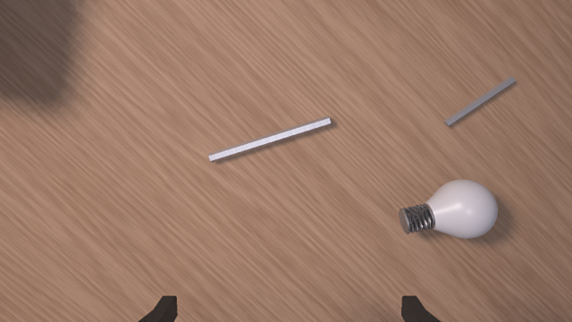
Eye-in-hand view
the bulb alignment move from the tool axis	0.098 m right; 0.016 m up
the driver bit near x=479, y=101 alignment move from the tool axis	0.124 m right; 0.082 m up
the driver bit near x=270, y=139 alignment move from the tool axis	0.012 m left; 0.058 m up
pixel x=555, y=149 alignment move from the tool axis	0.180 m right; 0.050 m up
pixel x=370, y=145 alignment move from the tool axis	0.055 m right; 0.053 m up
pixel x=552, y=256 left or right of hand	right
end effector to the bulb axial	0.074 m
